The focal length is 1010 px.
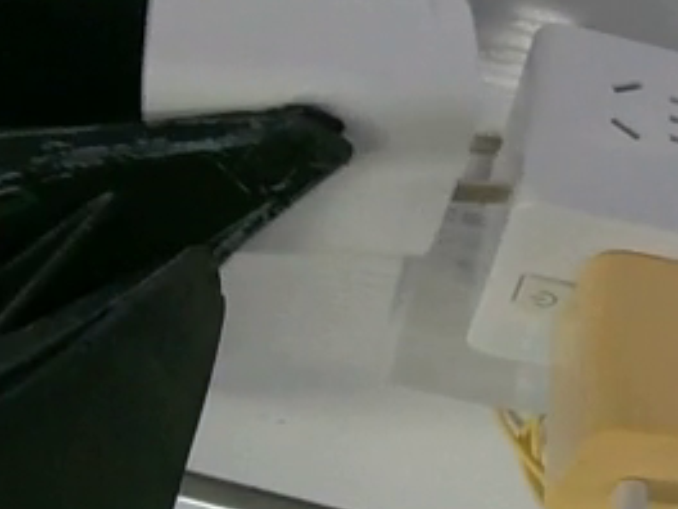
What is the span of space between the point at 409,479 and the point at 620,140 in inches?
7.50

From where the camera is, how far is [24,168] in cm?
16.5

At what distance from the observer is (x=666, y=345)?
195mm

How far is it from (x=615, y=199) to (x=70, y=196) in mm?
104

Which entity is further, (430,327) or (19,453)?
(430,327)

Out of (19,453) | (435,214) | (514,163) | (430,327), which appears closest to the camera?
(19,453)

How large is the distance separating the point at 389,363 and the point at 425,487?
0.051 m

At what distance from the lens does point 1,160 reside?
0.544 ft

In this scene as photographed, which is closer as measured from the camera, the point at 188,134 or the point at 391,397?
the point at 188,134

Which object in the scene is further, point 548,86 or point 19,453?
point 548,86

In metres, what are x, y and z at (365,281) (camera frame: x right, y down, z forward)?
(0.010, 0.008, 0.338)

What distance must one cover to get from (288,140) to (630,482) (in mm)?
92

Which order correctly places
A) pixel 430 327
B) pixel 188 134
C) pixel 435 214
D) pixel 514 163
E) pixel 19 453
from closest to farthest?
pixel 19 453
pixel 188 134
pixel 435 214
pixel 514 163
pixel 430 327

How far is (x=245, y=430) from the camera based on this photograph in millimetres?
391

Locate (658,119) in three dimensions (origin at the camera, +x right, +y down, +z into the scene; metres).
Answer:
(0.071, -0.030, 0.217)

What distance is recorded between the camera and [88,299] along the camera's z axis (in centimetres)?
13.3

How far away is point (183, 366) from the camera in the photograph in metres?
0.146

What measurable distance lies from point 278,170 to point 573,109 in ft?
0.249

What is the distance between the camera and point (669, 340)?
19.5 cm

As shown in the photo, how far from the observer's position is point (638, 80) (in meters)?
0.223

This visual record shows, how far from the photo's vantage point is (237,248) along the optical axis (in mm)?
188

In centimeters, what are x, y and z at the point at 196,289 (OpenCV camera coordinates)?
(-1.9, 0.5, 15.0)

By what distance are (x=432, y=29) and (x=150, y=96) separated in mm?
49
